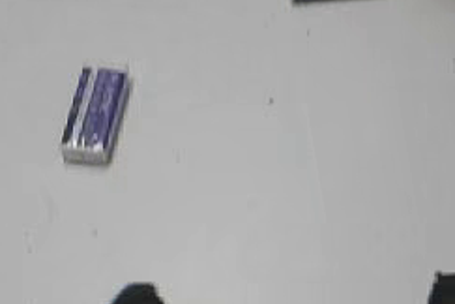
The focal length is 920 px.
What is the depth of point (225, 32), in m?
0.440
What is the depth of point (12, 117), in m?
0.406
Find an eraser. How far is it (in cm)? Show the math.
Pixel: (102, 94)
Edge pixels: (82, 163), (107, 68)
Apparent span = √((107 − 82)² + (163 − 68)²) = 98 px
True span ≈ 4.5 cm
Depth = focal length × true span ÷ apparent span = 920 × 4.5 ÷ 98 = 42.2 cm
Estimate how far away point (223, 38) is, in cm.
43.8
